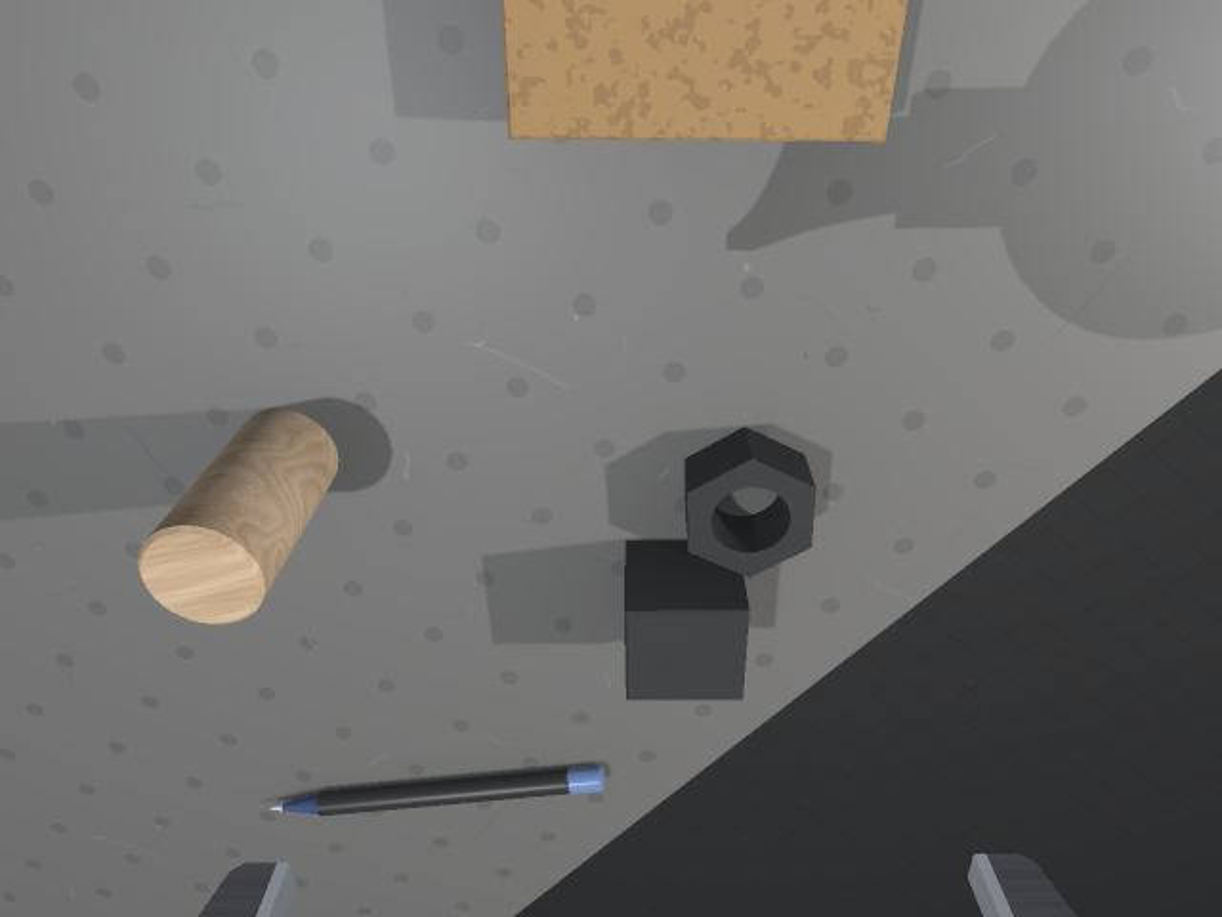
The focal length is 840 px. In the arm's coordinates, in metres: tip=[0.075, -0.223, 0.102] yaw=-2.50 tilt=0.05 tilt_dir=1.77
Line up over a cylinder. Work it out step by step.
Cylinder: pixel (239, 520)
Going straight down, the gripper lands at: (633, 307)
Gap right in the picture ~ -0.101 m
Gap up in the picture ~ -0.035 m
Picture right, in the arm's axes = (cos(yaw), sin(yaw)) = (cos(-2.50), sin(-2.50)) = (-0.801, -0.598)
Picture up, in the arm's axes = (-sin(yaw), cos(yaw)) = (0.598, -0.801)
Move = gap right * picture right + gap up * picture up = -0.101 * (-0.801, -0.598) + (-0.035) * (0.598, -0.801) = (0.060, 0.088) m
Goal = tip + move = (0.075, -0.223) + (0.060, 0.088) = (0.135, -0.135) m
Distance to move = sqrt(0.060**2 + 0.088**2) = 0.107 m
Lined up to begin with (within 0.02 m)? 0.107 >= 0.02, so no
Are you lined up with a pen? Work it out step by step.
Pen: pixel (451, 791)
Going straight down, the gripper lands at: (633, 307)
Gap right in the picture ~ -0.077 m
Gap up in the picture ~ -0.205 m
Picture right, in the arm's axes = (cos(yaw), sin(yaw)) = (cos(-2.50), sin(-2.50)) = (-0.801, -0.598)
Picture up, in the arm's axes = (-sin(yaw), cos(yaw)) = (0.598, -0.801)
Move = gap right * picture right + gap up * picture up = -0.077 * (-0.801, -0.598) + (-0.205) * (0.598, -0.801) = (-0.061, 0.210) m
Goal = tip + move = (0.075, -0.223) + (-0.061, 0.210) = (0.014, -0.013) m
Distance to move = sqrt((-0.061)**2 + 0.210**2) = 0.219 m
Lined up (within 0.02 m)? 0.219 >= 0.02, so no
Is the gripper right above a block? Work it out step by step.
Block: pixel (682, 625)
Going straight down, the gripper lands at: (633, 307)
Gap right in the picture ~ 0.015 m
Gap up in the picture ~ -0.089 m
Picture right, in the arm's axes = (cos(yaw), sin(yaw)) = (cos(-2.50), sin(-2.50)) = (-0.801, -0.598)
Picture up, in the arm's axes = (-sin(yaw), cos(yaw)) = (0.598, -0.801)
Move = gap right * picture right + gap up * picture up = 0.015 * (-0.801, -0.598) + (-0.089) * (0.598, -0.801) = (-0.065, 0.062) m
Goal = tip + move = (0.075, -0.223) + (-0.065, 0.062) = (0.010, -0.161) m
Distance to move = sqrt((-0.065)**2 + 0.062**2) = 0.090 m
Lined up (within 0.02 m)? 0.090 >= 0.02, so no
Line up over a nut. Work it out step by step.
Nut: pixel (758, 530)
Going straight down, the gripper lands at: (633, 307)
Gap right in the picture ~ 0.041 m
Gap up in the picture ~ -0.073 m
Picture right, in the arm's axes = (cos(yaw), sin(yaw)) = (cos(-2.50), sin(-2.50)) = (-0.801, -0.598)
Picture up, in the arm's axes = (-sin(yaw), cos(yaw)) = (0.598, -0.801)
Move = gap right * picture right + gap up * picture up = 0.041 * (-0.801, -0.598) + (-0.073) * (0.598, -0.801) = (-0.076, 0.034) m
Goal = tip + move = (0.075, -0.223) + (-0.076, 0.034) = (-0.001, -0.189) m
Distance to move = sqrt((-0.076)**2 + 0.034**2) = 0.083 m
Lined up to begin with (within 0.02 m)? 0.083 >= 0.02, so no
